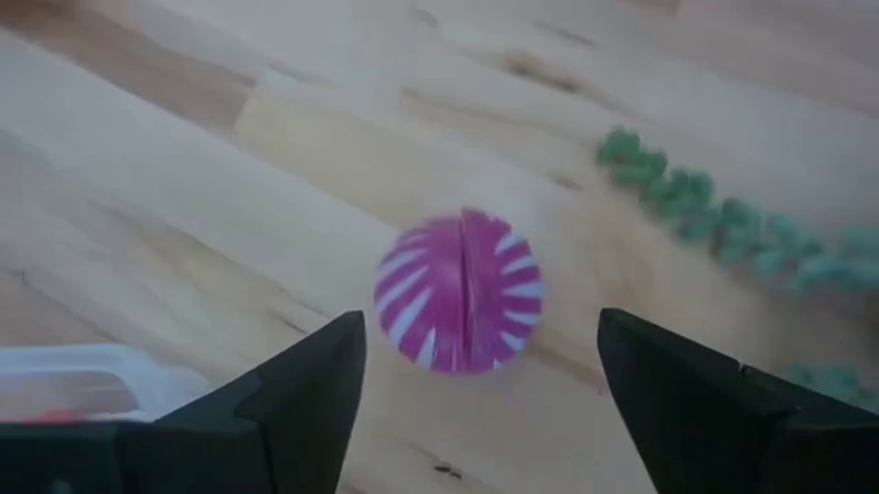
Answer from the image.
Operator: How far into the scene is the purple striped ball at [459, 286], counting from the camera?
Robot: Approximately 12.8 cm.
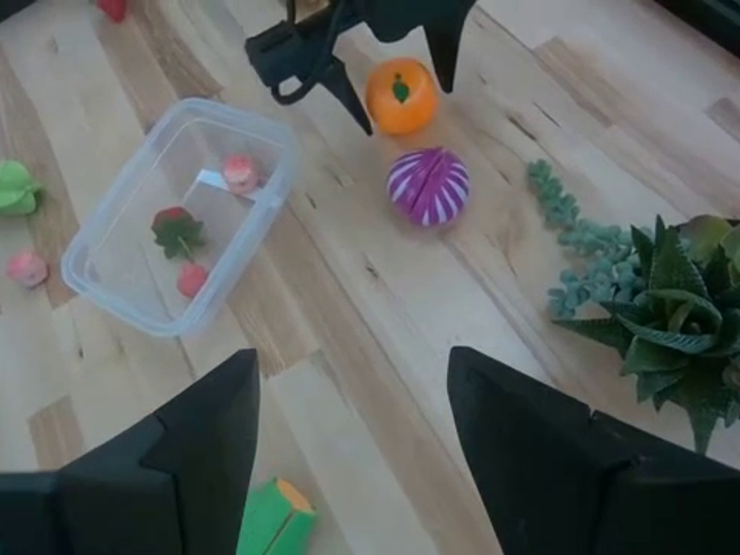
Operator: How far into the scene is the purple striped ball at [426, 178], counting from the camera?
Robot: Approximately 32.6 cm.
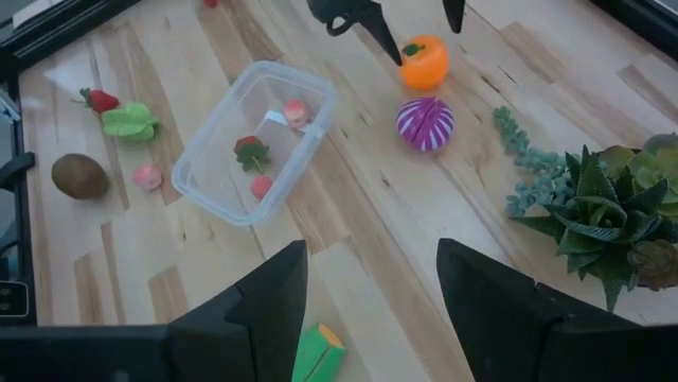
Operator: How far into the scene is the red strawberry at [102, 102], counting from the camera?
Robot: Approximately 47.5 cm.
